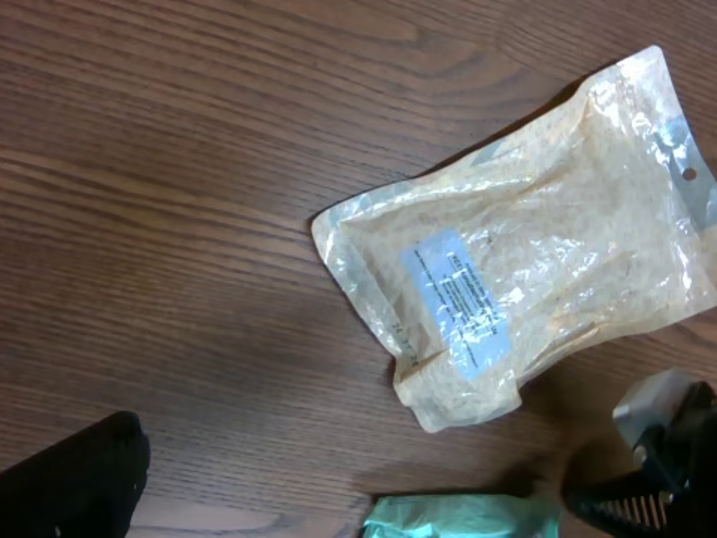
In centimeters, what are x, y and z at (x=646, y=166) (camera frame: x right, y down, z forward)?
(16.9, -6.0, 27.3)

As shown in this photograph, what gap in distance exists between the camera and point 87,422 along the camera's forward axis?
0.839 feet

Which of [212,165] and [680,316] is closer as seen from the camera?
[212,165]

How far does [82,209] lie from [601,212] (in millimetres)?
273

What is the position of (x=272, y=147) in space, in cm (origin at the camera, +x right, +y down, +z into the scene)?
(-4.5, -6.5, 26.2)

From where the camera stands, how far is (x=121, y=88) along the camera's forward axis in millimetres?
249

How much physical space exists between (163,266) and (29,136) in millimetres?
87

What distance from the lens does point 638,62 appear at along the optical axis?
0.890ft

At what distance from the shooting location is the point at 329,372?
273 mm

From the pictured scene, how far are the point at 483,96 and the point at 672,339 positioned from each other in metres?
0.20

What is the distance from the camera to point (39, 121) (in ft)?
0.80

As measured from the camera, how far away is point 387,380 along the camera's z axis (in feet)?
0.91

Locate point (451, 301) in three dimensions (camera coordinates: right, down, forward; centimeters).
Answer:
(4.9, 1.7, 25.1)

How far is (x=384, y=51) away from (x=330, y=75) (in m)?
0.03

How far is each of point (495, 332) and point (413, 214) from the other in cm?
7.7

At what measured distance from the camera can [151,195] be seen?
0.25 metres

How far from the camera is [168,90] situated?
25.2cm

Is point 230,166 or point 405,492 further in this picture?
point 405,492

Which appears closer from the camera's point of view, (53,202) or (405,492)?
(53,202)

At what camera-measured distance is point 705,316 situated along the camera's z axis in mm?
311

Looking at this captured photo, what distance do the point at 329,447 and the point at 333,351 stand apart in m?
0.06
